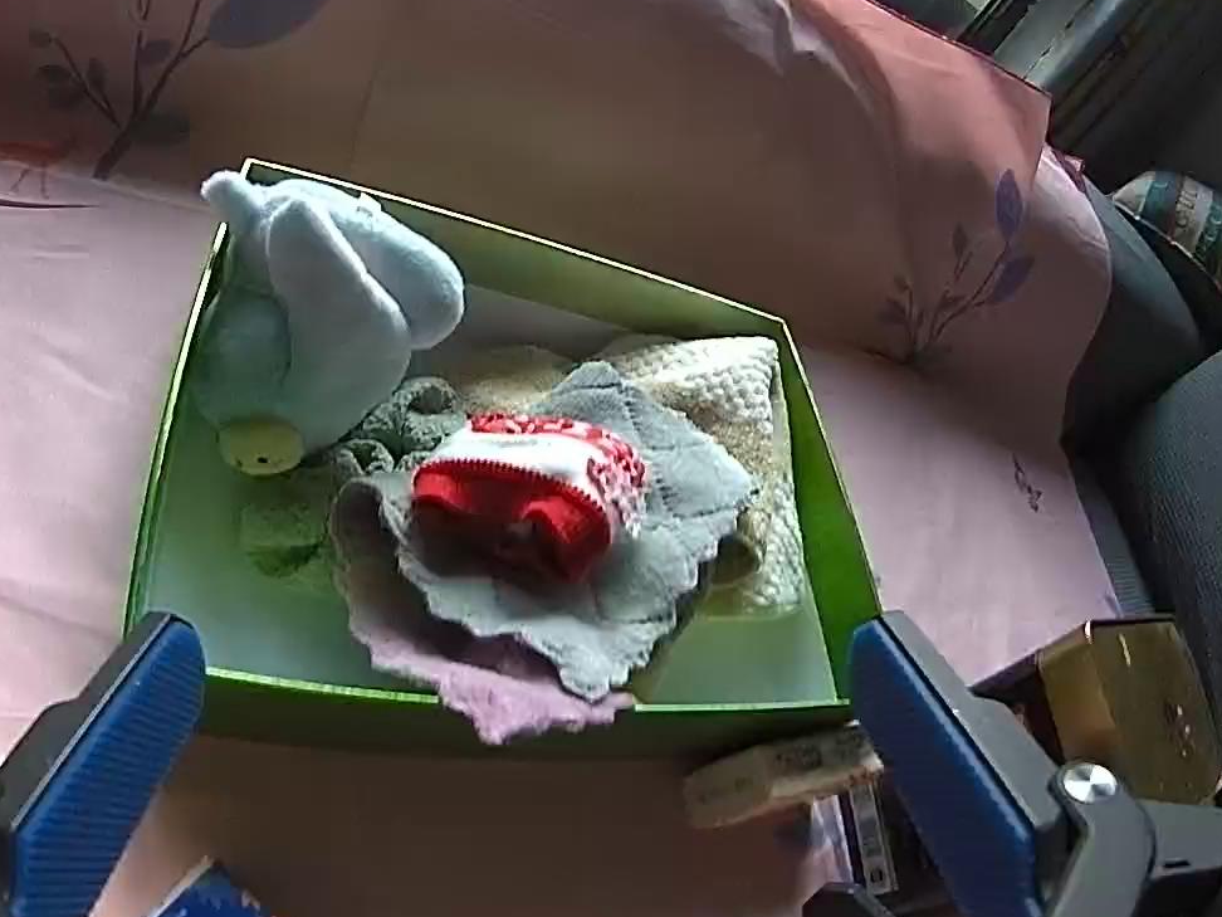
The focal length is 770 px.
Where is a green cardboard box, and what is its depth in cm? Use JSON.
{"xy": [835, 484], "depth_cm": 32.2}
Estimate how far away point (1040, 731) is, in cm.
22.3
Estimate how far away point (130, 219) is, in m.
0.322
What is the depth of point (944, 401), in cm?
58.8
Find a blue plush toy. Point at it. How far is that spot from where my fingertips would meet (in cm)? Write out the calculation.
Where the fingertips would meet: pixel (533, 600), depth ≈ 13.1 cm
Blue plush toy: pixel (319, 321), depth ≈ 23.0 cm
Forward = object depth − fingertip depth = 23.0 − 13.1 = 9.9 cm
Right of the fingertips ≈ -6.6 cm
Down from the fingertips ≈ -5.9 cm
Distance = √(forward² + right² + down²) = √(9.9² + (-6.6)² + (-5.9)²) = 13.3 cm
